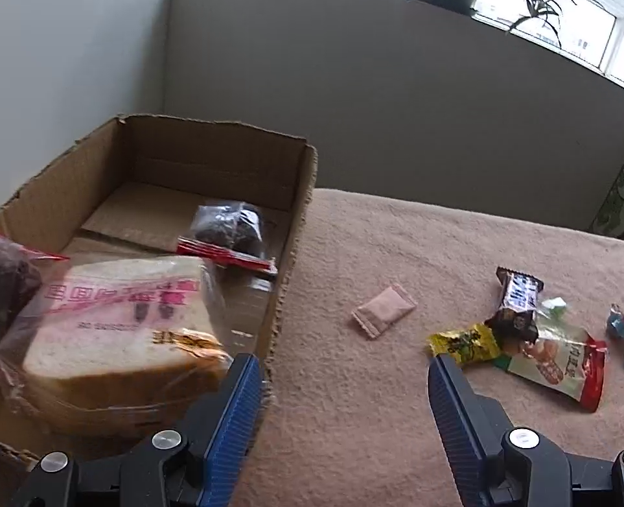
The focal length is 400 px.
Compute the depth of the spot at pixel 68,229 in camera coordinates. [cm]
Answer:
Around 24.0 cm.
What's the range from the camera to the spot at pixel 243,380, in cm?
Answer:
Around 10.5 cm.
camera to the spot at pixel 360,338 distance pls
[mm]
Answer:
Around 230 mm.
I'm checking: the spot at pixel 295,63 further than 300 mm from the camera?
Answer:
Yes.
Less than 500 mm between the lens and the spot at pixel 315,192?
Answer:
Yes.
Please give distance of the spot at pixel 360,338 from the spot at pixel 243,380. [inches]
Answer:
Around 5.3 in.
